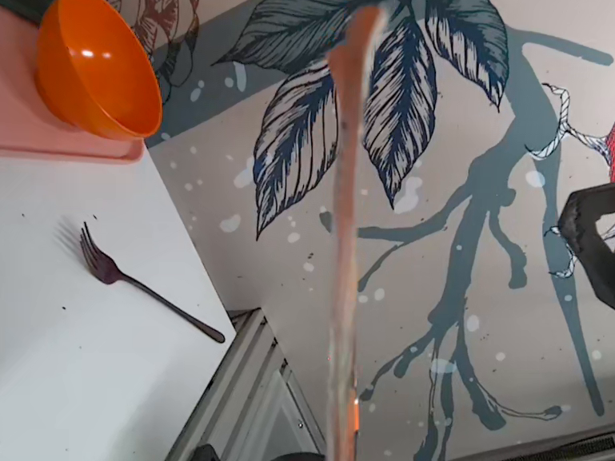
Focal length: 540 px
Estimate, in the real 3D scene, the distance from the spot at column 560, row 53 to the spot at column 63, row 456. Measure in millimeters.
530 millimeters
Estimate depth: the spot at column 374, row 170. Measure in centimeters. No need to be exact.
59 centimeters
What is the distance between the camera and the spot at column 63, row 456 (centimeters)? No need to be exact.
33 centimeters
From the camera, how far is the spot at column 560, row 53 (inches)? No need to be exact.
21 inches
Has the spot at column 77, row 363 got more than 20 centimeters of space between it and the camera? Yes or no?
yes
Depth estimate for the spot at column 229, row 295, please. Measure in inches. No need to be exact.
27 inches
